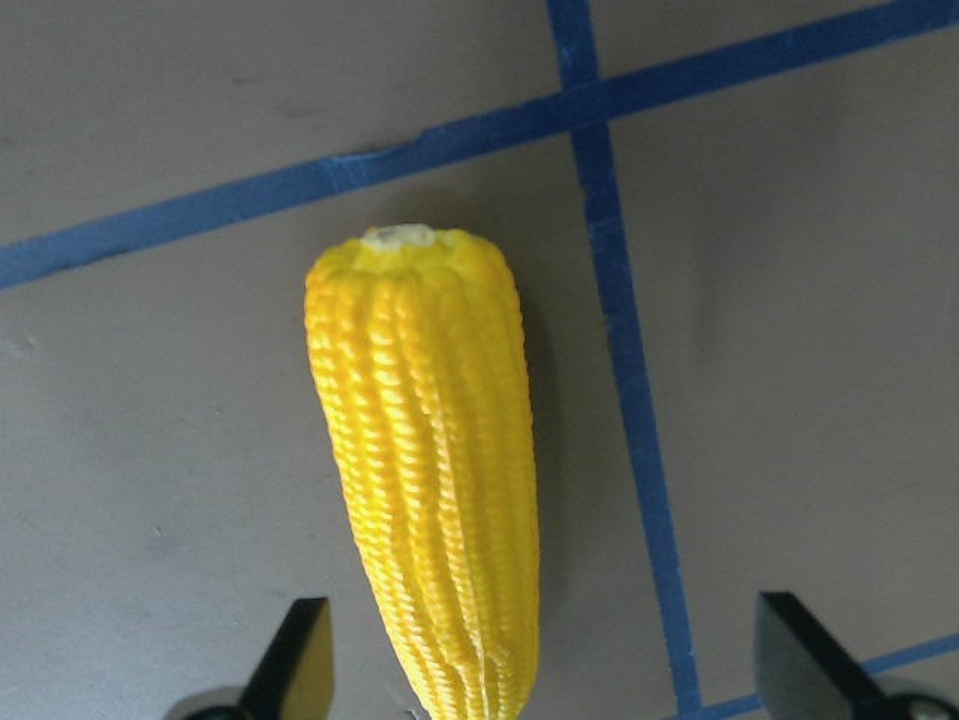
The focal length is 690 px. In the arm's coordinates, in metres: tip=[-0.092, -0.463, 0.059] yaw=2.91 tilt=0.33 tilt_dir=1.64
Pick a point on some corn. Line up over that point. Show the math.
Corn: pixel (414, 323)
Going straight down, the gripper lands at: (522, 547)
Error right in the image ≈ -0.026 m
Error up in the image ≈ 0.066 m
Image right, in the arm's axes = (cos(yaw), sin(yaw)) = (cos(2.91), sin(2.91)) = (-0.973, 0.230)
Image up, in the arm's axes = (-sin(yaw), cos(yaw)) = (-0.230, -0.973)
Move = error right · image right + error up · image up = -0.026 · (-0.973, 0.230) + 0.066 · (-0.230, -0.973) = (0.010, -0.070) m
Target = tip + move = (-0.092, -0.463) + (0.010, -0.070) = (-0.082, -0.533) m
Length of the move = √(0.010² + (-0.070)²) = 0.071 m
Lined up before moving (within 0.02 m)? 0.071 ≥ 0.02, so no
